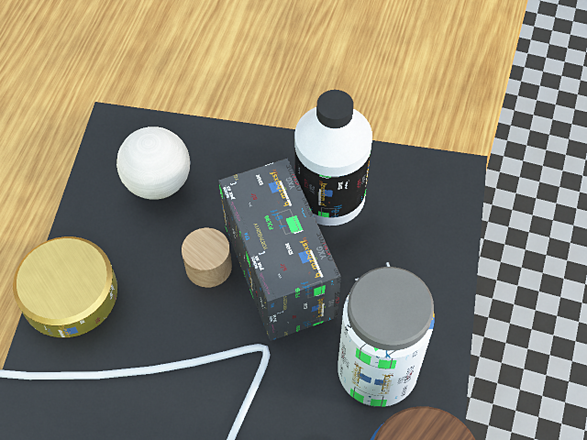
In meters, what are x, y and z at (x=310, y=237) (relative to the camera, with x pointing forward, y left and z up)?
(0.762, -0.014, -0.015)

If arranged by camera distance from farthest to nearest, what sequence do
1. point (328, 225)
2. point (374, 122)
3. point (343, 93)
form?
point (374, 122) → point (328, 225) → point (343, 93)

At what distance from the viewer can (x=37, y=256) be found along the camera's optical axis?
2.651ft

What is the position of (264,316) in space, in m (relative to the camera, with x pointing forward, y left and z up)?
(0.786, 0.024, -0.082)

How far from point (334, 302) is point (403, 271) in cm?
11.2

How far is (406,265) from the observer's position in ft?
2.76

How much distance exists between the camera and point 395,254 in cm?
84.7

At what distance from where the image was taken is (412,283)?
0.68 m

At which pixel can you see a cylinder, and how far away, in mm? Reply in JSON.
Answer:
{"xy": [206, 257], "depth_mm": 808}

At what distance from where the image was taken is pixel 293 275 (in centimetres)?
74.5

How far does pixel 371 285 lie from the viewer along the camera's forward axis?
2.237 ft

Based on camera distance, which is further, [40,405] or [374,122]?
[374,122]

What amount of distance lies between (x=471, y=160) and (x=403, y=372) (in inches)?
10.68

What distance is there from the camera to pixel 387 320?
0.67m

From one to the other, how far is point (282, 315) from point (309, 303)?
0.03 m

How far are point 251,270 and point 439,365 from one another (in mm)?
180

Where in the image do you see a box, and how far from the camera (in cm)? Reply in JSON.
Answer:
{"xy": [280, 248], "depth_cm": 75.7}

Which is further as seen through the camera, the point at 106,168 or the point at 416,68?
the point at 416,68

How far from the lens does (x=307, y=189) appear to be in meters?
0.82
